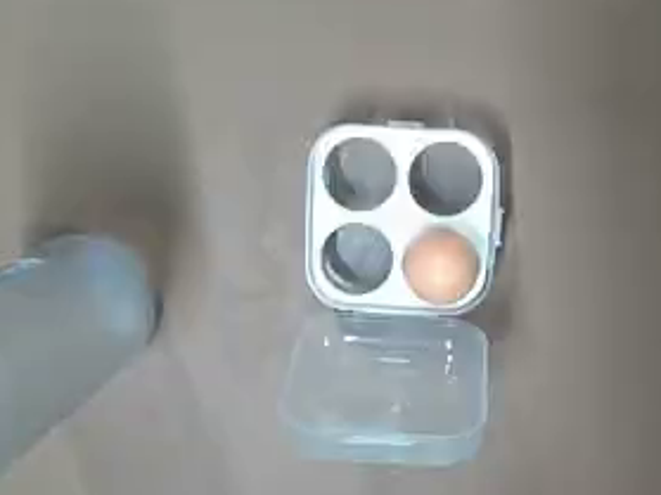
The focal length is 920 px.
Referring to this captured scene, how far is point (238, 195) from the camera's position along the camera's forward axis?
555 millimetres

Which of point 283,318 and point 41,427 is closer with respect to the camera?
point 41,427

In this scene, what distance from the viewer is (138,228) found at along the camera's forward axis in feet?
1.85

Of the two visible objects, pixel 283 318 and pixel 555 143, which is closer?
pixel 555 143

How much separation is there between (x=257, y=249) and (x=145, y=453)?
152 millimetres

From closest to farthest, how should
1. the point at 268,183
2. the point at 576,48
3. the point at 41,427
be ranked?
the point at 41,427
the point at 576,48
the point at 268,183

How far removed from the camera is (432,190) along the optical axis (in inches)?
21.00

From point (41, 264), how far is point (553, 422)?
1.007 ft

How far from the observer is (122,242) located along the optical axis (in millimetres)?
568

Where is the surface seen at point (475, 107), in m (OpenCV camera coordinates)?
(0.082, -0.078, 0.529)

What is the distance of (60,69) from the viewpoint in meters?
0.56

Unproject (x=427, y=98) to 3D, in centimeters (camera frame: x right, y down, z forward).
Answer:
(5.6, -8.3, 53.2)

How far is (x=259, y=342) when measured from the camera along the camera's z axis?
565 millimetres

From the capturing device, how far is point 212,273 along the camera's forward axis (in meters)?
0.56

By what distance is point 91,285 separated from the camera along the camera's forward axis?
0.50 m

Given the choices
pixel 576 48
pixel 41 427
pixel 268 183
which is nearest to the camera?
pixel 41 427

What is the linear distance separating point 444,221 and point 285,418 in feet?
0.48

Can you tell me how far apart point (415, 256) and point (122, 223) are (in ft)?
0.60

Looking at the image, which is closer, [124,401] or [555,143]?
[555,143]

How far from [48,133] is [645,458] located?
1.338 feet

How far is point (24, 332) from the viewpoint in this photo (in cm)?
42.4

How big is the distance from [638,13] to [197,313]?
30.7 cm

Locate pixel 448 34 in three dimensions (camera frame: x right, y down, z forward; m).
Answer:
(0.067, -0.117, 0.526)
